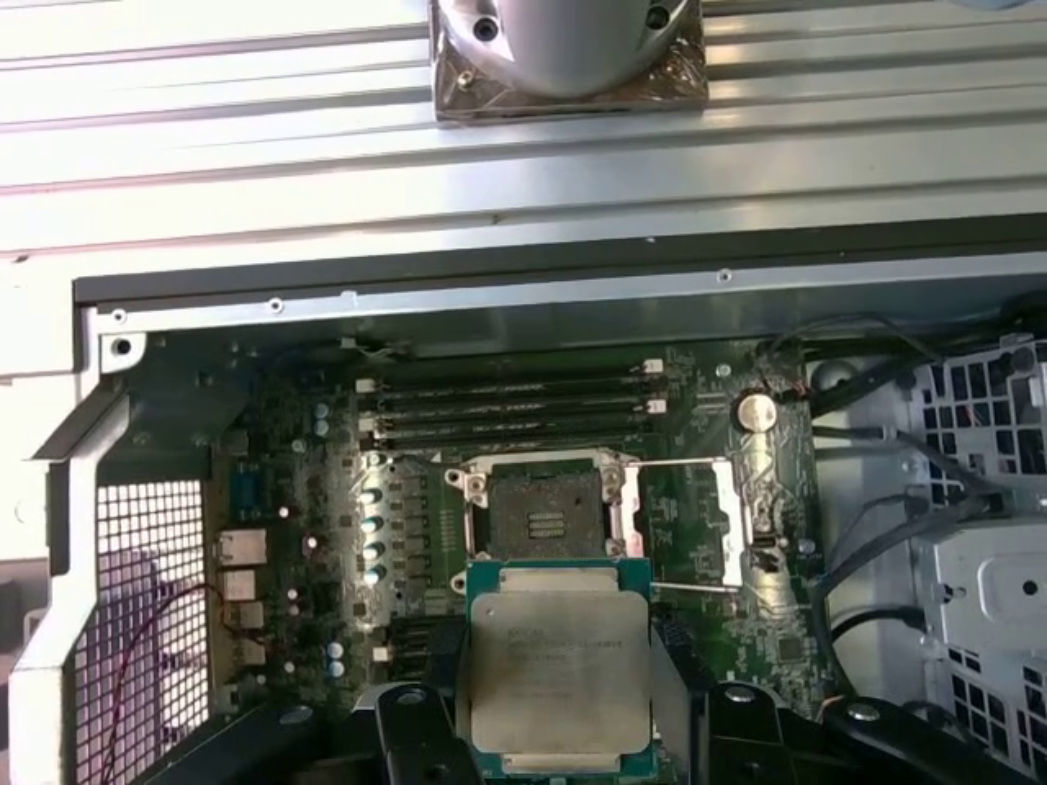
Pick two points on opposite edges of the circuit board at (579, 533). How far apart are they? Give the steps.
Actual span ≈ 28.2 cm
Opposite edges: (266, 541), (817, 527)
Span in the image = sqrt((817 - 266)^2 + (541 - 527)^2) = 551 px
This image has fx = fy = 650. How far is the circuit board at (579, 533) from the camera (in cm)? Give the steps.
Depth = focal length * actual span / span in the image = 650 * 28.2 / 551 = 33.3 cm
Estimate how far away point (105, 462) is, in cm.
21.8
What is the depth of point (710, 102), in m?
0.379
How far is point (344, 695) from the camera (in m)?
0.332
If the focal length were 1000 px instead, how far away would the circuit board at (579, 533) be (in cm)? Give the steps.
Depth = focal length * actual span / span in the image = 1000 * 28.2 / 551 = 51.2 cm
